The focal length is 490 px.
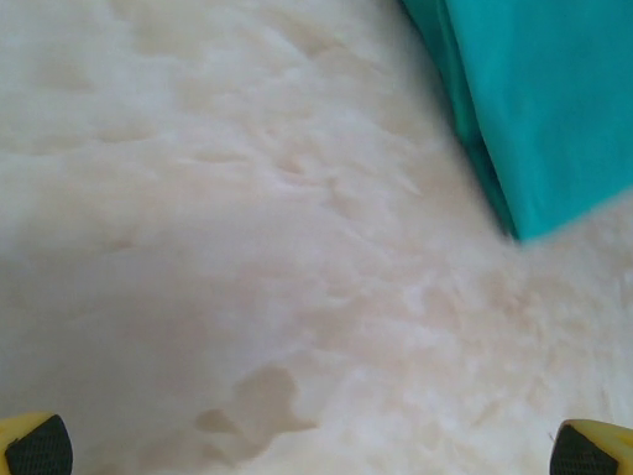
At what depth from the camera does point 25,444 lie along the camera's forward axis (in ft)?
0.258

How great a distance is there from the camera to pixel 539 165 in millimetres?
266

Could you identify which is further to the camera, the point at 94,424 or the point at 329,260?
the point at 329,260

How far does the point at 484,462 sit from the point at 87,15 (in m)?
0.254

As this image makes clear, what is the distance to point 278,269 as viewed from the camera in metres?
0.198

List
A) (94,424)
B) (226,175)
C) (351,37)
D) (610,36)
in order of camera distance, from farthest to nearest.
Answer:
(351,37) → (610,36) → (226,175) → (94,424)

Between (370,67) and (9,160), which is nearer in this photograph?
(9,160)

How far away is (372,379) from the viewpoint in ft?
0.648

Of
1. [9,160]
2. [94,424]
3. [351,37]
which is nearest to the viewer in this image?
[94,424]

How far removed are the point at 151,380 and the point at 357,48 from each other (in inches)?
8.54

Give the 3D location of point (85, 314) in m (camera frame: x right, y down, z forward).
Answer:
(-0.075, 0.025, 0.155)

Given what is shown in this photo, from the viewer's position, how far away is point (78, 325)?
15.2 centimetres

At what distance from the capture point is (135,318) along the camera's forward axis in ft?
0.531

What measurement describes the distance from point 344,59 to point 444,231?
11.0 cm

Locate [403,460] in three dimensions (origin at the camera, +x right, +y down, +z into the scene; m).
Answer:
(0.035, 0.088, 0.188)

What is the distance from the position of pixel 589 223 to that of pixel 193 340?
285 mm

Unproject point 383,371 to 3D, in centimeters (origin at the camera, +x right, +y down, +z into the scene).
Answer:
(2.8, 5.6, 20.2)

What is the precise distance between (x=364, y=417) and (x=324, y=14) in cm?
22.0

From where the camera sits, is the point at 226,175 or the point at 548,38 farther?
the point at 548,38

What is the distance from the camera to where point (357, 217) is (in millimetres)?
231

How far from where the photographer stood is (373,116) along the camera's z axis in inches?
10.52

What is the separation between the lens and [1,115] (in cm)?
16.9
